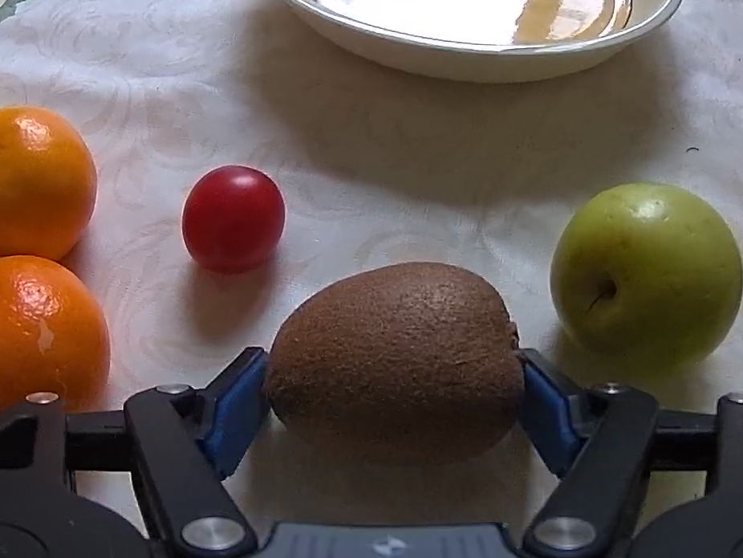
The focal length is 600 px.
Q1. Exceeds 2.8 cm in width: the brown kiwi?
A1. Yes

Q2. Can you tell how far the green apple is from the camera?
A2. 13.4 cm

